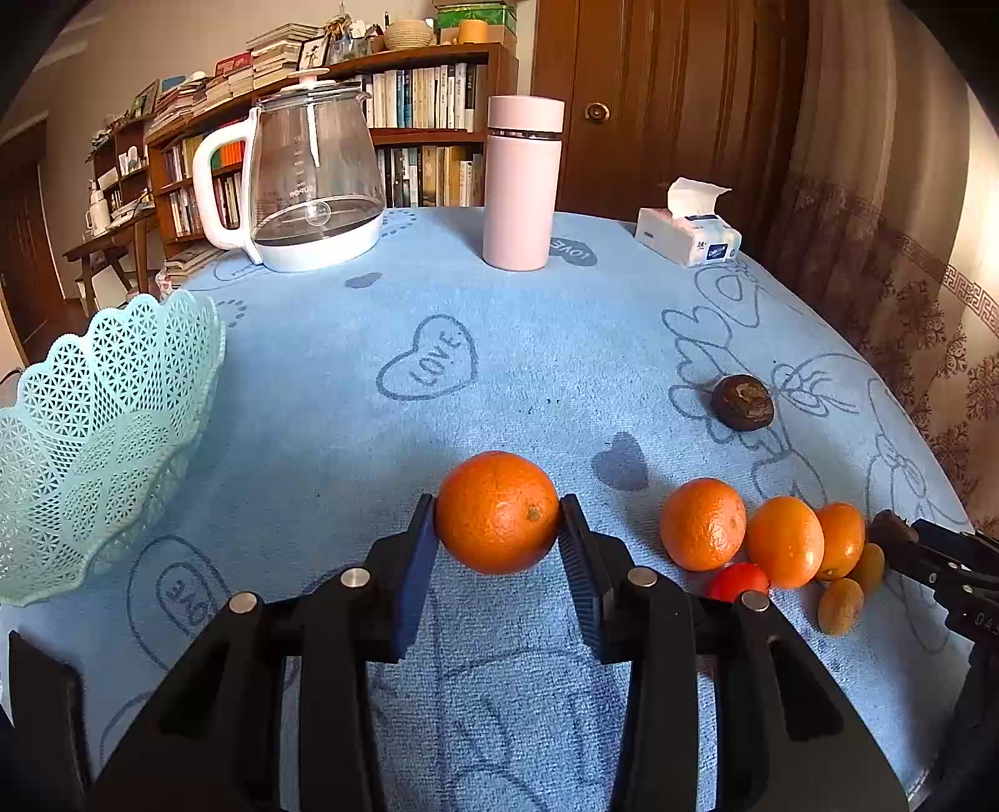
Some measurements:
Planning a pinch grasp on the round orange at pixel (496, 513): how wide is it? Reply in plain English.
Answer: The round orange at pixel (496, 513) has a width of 0.036 meters.
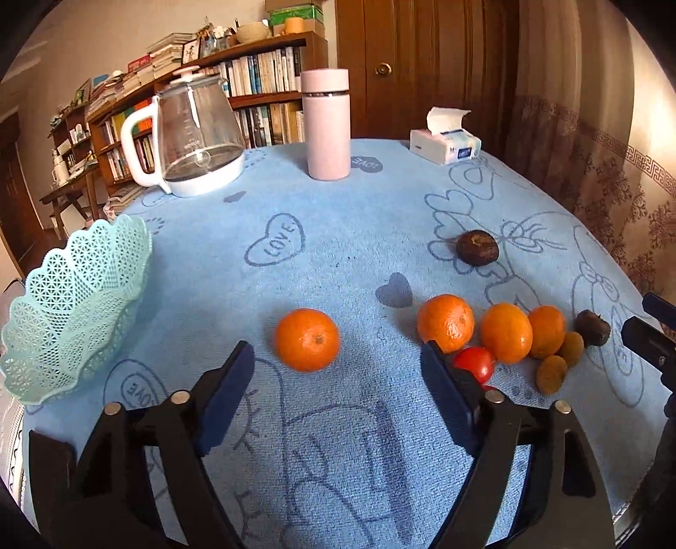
Planning a pinch grasp on the lone orange at pixel (306, 339): how wide is it? Reply in plain English.
Answer: The lone orange at pixel (306, 339) has a width of 0.040 meters.
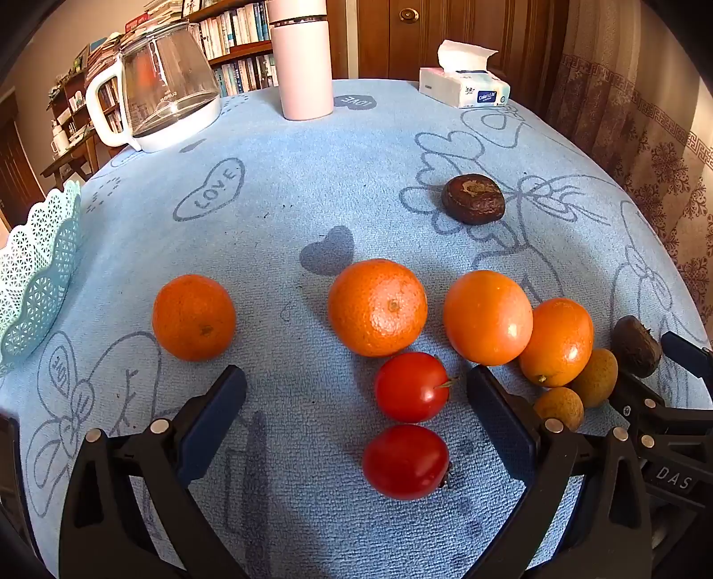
Planning a pinch grasp on the dimpled orange at pixel (378, 307): how wide is it? Reply in plain English.
Answer: The dimpled orange at pixel (378, 307) has a width of 0.038 meters.
